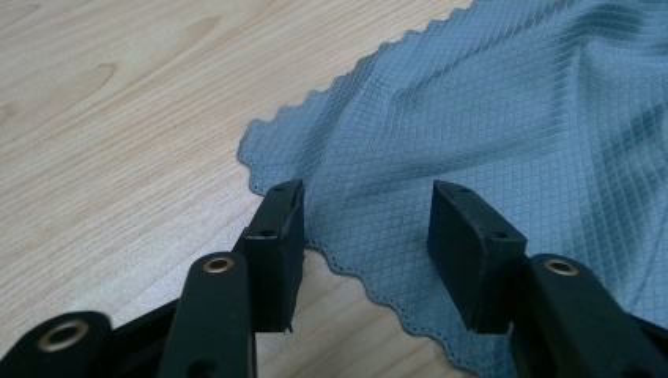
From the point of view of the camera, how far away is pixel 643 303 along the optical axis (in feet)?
0.310

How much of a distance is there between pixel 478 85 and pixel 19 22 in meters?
0.215

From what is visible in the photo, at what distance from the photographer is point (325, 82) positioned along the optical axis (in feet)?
0.467

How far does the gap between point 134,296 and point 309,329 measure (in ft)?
0.182

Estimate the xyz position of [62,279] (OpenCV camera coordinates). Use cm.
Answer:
(-8.7, 2.9, 10.8)

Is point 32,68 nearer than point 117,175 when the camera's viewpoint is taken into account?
No

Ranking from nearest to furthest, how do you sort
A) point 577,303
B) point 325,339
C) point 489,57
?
point 577,303
point 325,339
point 489,57

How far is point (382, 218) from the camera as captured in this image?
0.115 meters

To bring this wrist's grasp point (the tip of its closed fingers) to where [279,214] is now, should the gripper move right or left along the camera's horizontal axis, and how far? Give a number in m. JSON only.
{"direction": "left", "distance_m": 0.022}

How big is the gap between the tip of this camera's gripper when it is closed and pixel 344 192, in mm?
11

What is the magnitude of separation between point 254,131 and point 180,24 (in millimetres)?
76

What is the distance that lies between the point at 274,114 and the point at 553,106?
4.32 inches

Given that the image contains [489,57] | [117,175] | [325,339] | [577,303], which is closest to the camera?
[577,303]

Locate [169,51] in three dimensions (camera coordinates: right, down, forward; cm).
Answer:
(-7.4, -6.2, 15.4)

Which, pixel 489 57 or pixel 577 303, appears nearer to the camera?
pixel 577 303

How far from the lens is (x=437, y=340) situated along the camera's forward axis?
9.8 centimetres

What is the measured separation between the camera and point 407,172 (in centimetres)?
12.2

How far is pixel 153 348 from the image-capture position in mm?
62

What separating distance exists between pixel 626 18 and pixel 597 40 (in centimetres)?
1.7

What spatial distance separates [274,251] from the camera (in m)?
0.070

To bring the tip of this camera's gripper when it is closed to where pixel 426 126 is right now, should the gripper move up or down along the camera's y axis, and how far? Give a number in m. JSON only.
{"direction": "up", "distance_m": 0.031}

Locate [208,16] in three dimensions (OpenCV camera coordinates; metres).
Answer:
(-0.060, -0.083, 0.163)

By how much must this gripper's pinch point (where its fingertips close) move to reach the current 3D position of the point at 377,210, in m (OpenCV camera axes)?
(0.005, 0.000, 0.003)

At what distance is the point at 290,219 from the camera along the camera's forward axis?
0.256ft

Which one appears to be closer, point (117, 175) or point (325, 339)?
point (325, 339)

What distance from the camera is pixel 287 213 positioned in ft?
0.260
